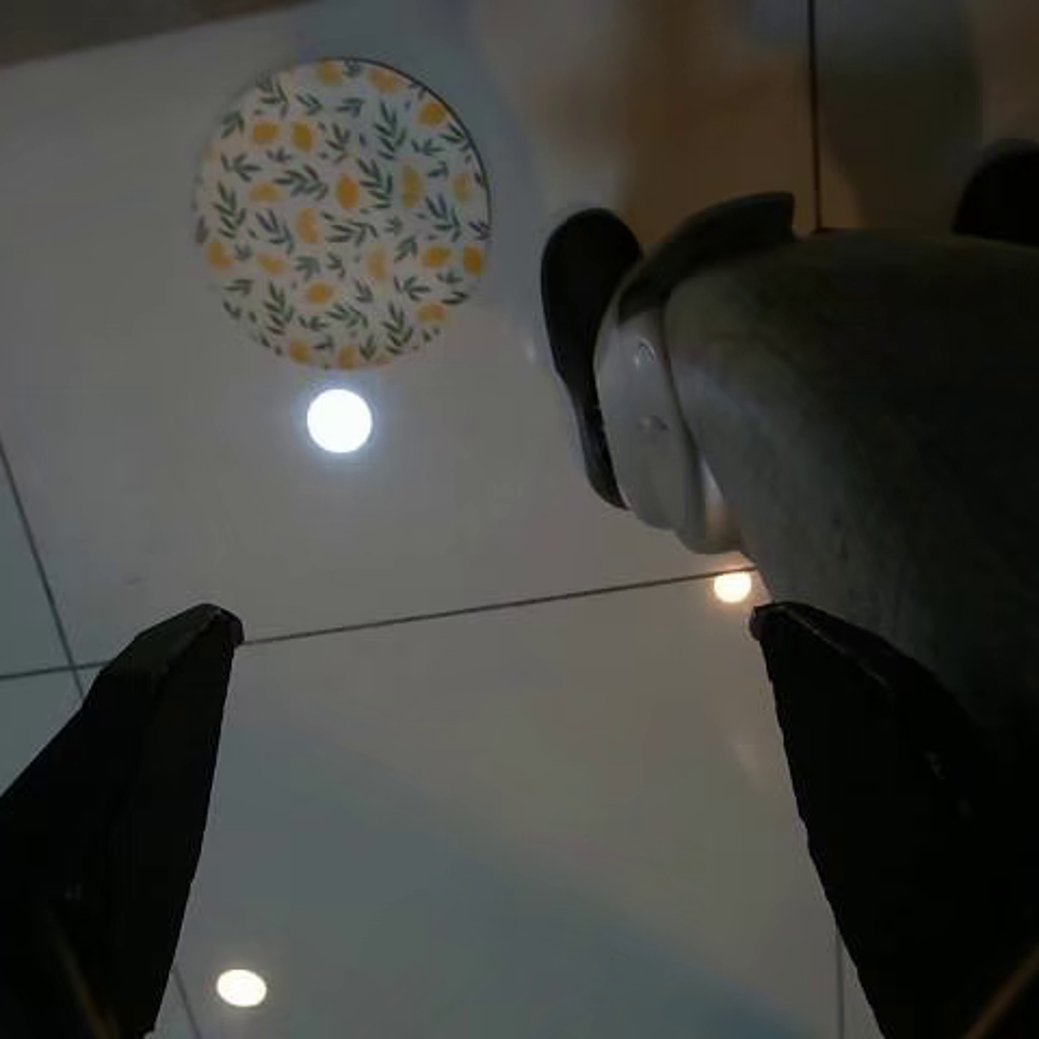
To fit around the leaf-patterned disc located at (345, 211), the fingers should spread 20 centimeters.
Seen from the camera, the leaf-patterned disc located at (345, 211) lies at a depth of 59 centimeters.
